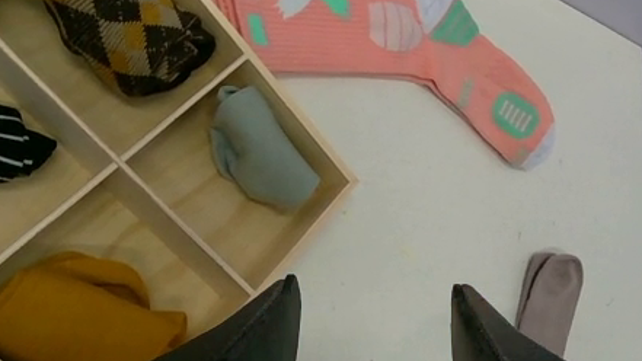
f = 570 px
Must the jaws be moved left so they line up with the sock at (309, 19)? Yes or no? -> Yes
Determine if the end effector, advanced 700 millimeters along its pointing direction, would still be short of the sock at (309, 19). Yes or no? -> No
